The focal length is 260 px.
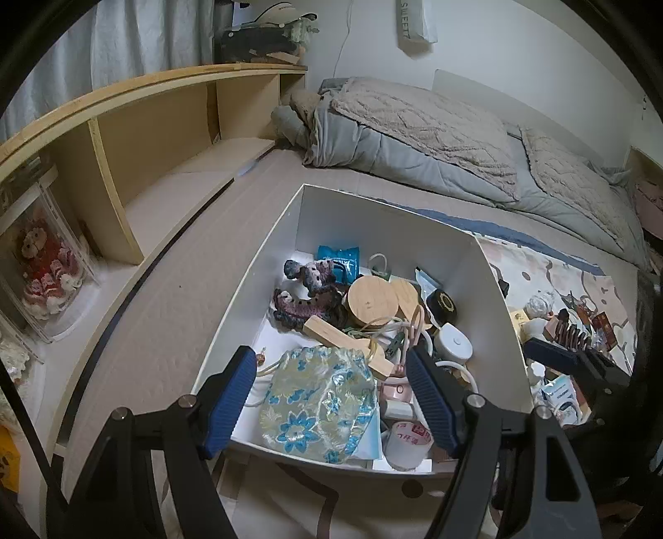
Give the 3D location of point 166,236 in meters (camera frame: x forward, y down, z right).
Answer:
(0.376, -0.084, -0.286)

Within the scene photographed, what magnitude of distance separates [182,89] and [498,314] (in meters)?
0.919

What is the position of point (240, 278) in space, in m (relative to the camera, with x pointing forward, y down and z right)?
(0.360, -0.008, -0.131)

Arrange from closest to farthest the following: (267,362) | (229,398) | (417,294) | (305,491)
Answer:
1. (229,398)
2. (305,491)
3. (267,362)
4. (417,294)

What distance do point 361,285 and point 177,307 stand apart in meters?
0.255

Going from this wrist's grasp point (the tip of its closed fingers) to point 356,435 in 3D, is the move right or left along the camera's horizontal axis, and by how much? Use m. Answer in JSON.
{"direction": "right", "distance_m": 0.020}

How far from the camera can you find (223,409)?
0.076 meters

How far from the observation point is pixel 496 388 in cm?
20.4

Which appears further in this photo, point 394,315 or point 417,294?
point 417,294

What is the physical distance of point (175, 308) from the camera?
0.312 m

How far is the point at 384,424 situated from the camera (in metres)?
0.214

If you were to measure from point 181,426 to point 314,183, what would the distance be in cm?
62.7

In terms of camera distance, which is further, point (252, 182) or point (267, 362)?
point (252, 182)

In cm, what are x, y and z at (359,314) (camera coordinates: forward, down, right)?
(29.5, 3.5, 3.5)

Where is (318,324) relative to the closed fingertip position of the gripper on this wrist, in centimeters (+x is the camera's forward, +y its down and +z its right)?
(11.6, 0.4, -1.1)

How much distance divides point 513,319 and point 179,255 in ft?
1.858

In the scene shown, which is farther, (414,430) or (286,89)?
(286,89)

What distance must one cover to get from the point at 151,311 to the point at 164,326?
1.66 inches

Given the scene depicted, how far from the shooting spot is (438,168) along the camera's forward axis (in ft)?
2.162

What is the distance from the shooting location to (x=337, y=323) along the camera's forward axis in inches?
11.54

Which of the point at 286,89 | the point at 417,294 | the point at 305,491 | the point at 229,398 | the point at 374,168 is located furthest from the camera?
the point at 286,89

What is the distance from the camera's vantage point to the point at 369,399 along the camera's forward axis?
0.636 ft

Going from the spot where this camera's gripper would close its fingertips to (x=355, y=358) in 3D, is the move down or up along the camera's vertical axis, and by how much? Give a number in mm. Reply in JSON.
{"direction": "down", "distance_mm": 28}

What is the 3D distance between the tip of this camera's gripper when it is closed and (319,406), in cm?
5.5

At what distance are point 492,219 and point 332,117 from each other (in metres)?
0.544

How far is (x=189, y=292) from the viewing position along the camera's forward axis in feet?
1.094

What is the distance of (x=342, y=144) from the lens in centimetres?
63.2
